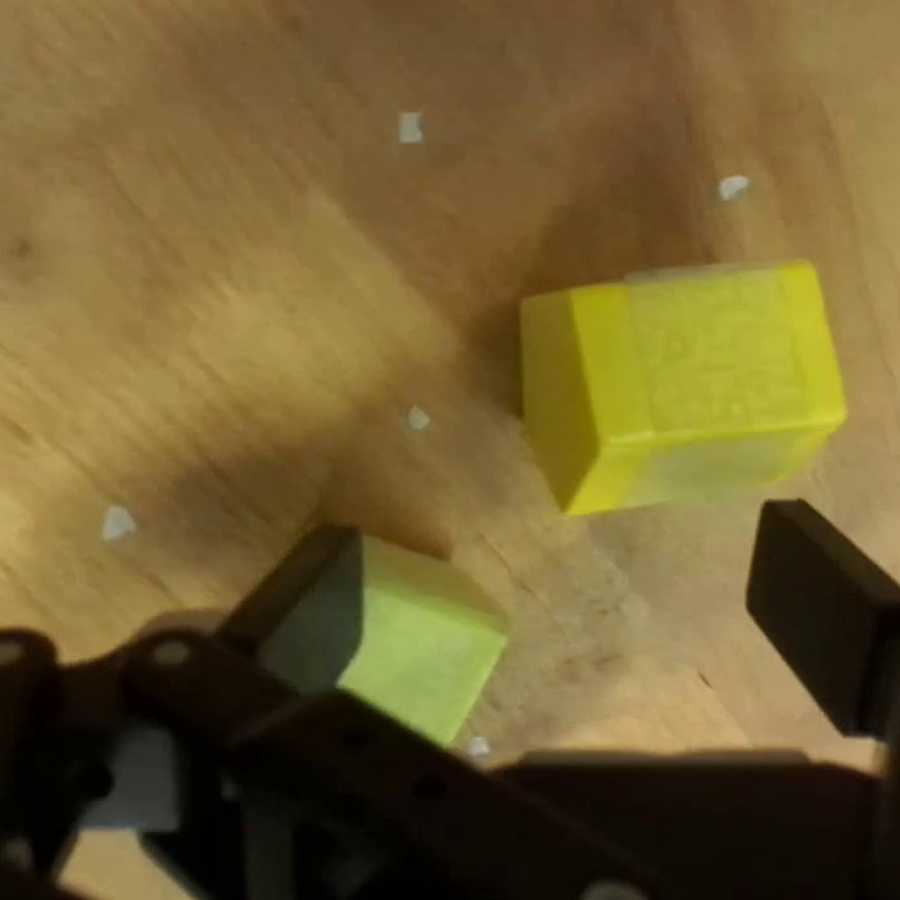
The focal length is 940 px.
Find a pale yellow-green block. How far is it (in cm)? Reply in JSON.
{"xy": [432, 624], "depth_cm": 15.5}
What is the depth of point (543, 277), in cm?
16.7
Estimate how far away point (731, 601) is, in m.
0.206
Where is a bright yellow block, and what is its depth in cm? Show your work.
Location: (683, 399)
Endpoints: (661, 272), (699, 497)
Span in the image = √((699 − 661)² + (497 − 272)²) = 228 px
True span ≈ 3.6 cm
Distance = focal length × true span ÷ span in the image = 940 × 3.6 ÷ 228 = 14.8 cm
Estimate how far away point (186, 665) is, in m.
0.108
